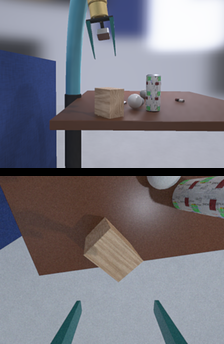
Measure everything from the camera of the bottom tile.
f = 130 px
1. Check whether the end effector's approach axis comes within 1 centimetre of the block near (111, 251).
no
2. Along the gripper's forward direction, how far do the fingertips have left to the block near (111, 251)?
about 0.097 metres
